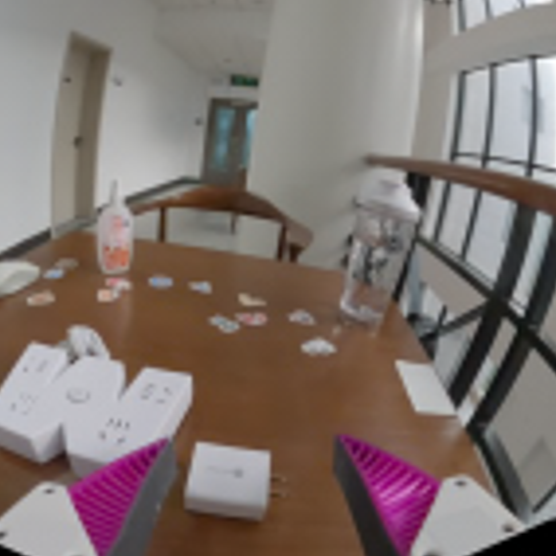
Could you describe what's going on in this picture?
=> A gripper with magenta ribbed fingers is held over a brown wooden table scattered with small sticker-like pieces, bottles and white electrical items. Behind the table are a wooden chair, a thick white column and a hallway with doors. Tall windows with dark frames and a railing run along the right side.
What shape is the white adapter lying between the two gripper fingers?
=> Boxy, with rounded corners
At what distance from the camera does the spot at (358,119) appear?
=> 1.40 m.
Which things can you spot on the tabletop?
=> There are white electrical adapters, a white bottle with a pink-orange design, a clear bottle, a white card and many small sticker-like pieces.
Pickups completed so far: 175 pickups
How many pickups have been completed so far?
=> 175 pickups
